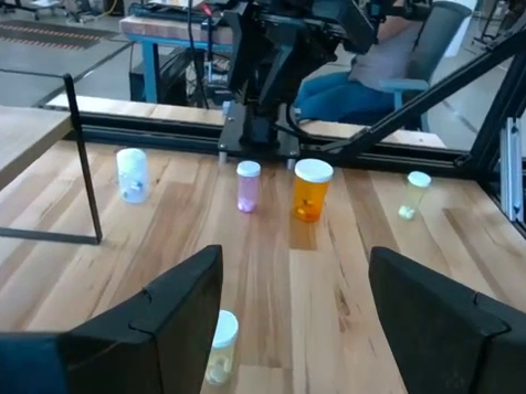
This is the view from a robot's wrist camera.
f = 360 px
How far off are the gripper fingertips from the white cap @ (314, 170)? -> About 0.329 meters.
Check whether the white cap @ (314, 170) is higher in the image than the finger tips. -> Yes.
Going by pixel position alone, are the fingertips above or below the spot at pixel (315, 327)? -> Above.
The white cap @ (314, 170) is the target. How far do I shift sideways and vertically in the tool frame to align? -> Right: 0.041 meters, down: 0.056 meters.
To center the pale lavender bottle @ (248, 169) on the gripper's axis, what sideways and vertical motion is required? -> Left: 0.038 meters, down: 0.054 meters.
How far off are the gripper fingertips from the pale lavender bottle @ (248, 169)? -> About 0.325 meters.
